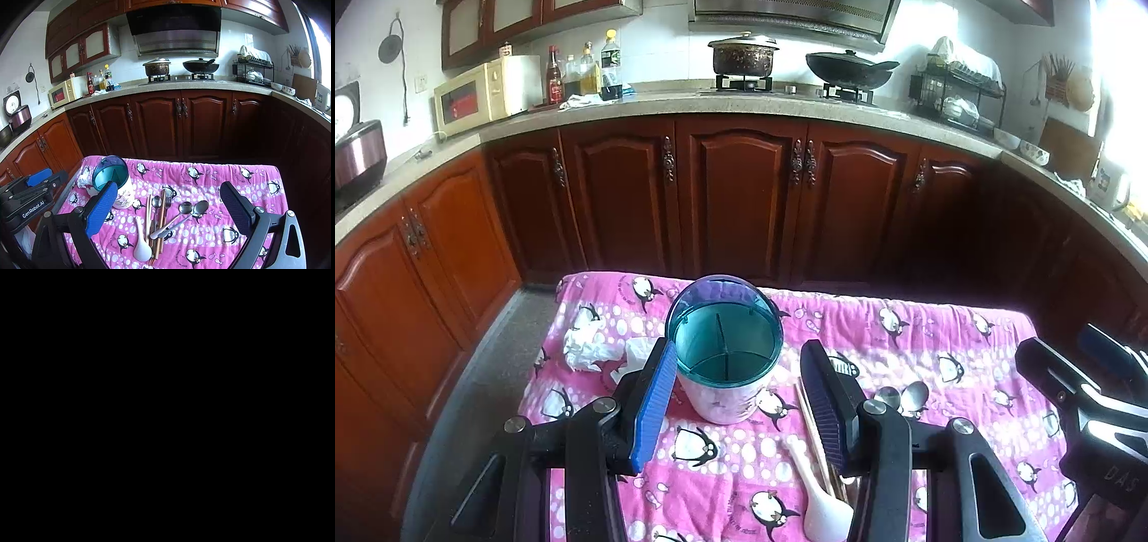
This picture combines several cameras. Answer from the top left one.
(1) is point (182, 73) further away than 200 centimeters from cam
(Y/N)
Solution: N
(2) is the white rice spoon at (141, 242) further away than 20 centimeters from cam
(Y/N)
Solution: Y
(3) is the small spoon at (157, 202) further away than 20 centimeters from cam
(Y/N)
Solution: Y
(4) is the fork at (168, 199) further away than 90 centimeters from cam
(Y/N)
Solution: N
